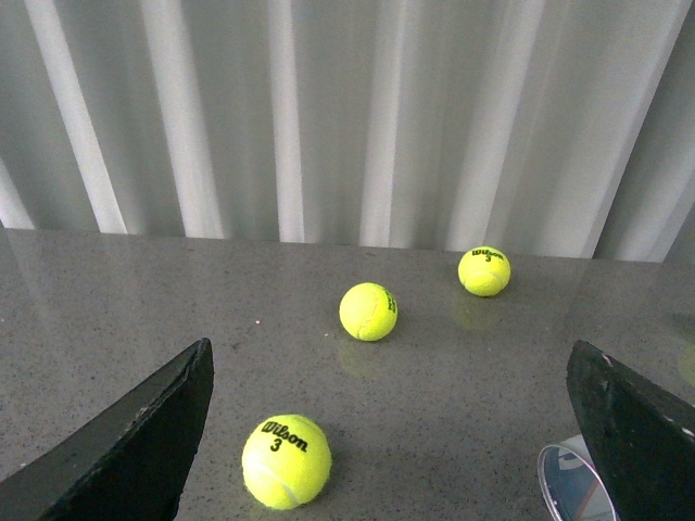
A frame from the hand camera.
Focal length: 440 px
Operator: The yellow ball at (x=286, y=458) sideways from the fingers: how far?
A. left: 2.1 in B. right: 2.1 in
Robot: A
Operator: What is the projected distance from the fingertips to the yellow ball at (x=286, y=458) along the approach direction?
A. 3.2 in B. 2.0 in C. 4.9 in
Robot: C
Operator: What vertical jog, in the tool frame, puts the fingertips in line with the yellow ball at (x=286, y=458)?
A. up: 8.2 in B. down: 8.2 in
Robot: B
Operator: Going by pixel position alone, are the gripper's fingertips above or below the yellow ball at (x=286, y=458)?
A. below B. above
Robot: B
